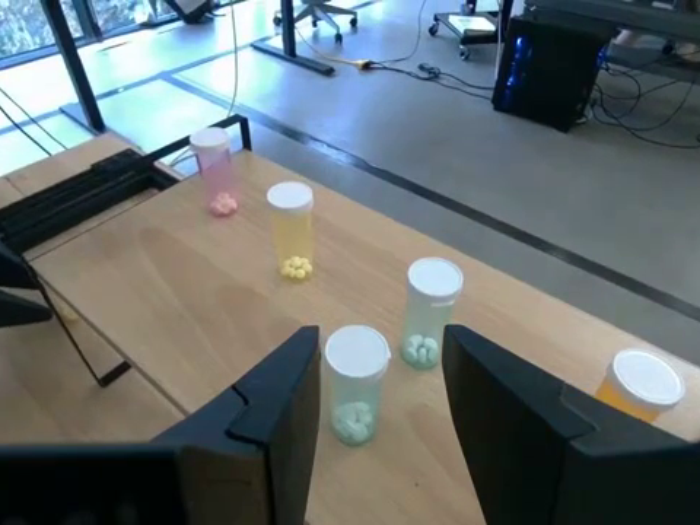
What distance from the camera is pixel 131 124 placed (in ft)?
8.024

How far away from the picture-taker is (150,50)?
3.199 m

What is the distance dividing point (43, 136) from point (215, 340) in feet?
8.711

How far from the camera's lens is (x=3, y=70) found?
2.919 metres

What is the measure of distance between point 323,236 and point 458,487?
18.6 centimetres

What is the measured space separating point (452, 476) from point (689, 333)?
66.10 inches

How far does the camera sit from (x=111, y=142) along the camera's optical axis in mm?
708

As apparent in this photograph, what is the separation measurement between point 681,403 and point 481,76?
306.1 cm

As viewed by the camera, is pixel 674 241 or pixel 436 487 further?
pixel 674 241

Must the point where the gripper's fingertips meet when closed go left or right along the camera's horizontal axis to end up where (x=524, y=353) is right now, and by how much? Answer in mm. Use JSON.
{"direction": "right", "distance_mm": 89}

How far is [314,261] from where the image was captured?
319 millimetres

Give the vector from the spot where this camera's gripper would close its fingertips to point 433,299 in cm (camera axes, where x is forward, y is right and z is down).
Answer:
(11.0, 2.9, -0.2)

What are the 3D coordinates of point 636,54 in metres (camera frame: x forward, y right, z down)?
(2.498, 1.517, -1.101)

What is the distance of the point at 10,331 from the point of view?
17.78 inches

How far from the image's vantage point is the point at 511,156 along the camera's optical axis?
2.288 m

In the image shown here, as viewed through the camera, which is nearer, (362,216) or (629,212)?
(362,216)

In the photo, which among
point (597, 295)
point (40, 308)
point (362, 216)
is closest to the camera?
point (362, 216)

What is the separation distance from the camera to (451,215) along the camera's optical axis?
1.949 metres

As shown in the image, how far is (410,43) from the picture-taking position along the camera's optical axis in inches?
132.65

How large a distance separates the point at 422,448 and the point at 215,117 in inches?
101.09

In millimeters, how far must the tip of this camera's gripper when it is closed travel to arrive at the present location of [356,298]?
187

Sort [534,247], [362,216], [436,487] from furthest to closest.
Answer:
[534,247] > [362,216] > [436,487]

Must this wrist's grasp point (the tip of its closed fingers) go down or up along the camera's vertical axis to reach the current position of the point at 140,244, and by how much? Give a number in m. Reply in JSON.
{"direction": "up", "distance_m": 0.031}

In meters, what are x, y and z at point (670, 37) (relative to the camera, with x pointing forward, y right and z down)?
(2.286, 1.550, -1.092)

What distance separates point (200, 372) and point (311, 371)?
0.619 feet

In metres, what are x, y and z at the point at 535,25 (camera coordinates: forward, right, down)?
(2.305, 0.908, -1.158)
